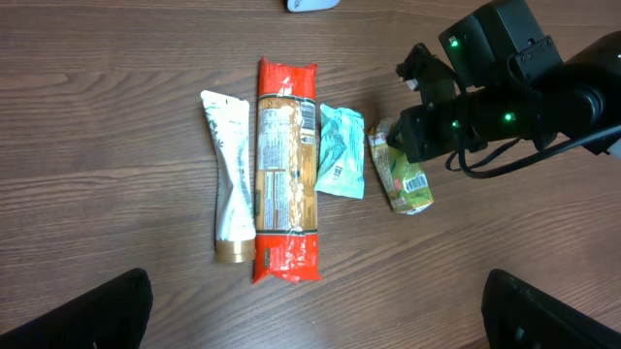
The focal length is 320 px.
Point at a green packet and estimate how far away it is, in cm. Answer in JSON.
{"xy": [402, 174], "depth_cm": 45.6}
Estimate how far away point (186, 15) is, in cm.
43.5
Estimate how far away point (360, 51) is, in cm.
51.2
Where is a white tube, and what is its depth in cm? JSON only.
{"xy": [227, 111], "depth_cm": 39.9}
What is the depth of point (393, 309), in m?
0.471
